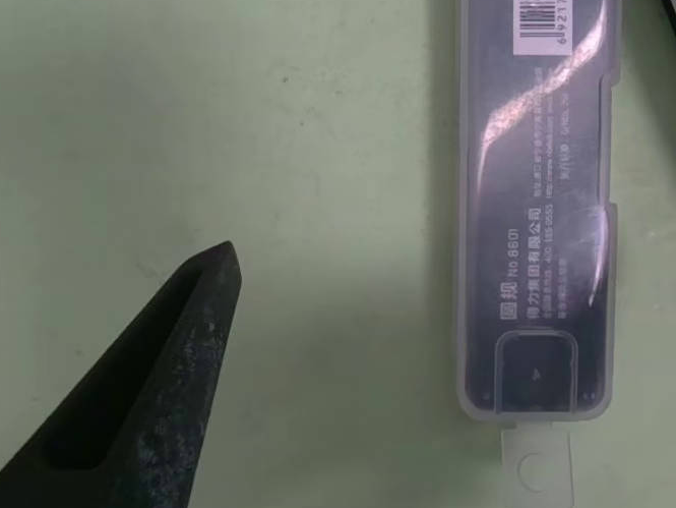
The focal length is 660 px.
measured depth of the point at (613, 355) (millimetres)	143
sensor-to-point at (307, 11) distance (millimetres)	164
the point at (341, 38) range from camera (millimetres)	163
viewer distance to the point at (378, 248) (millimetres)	162
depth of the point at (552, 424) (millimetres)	157
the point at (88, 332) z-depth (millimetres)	172
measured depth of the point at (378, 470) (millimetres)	163
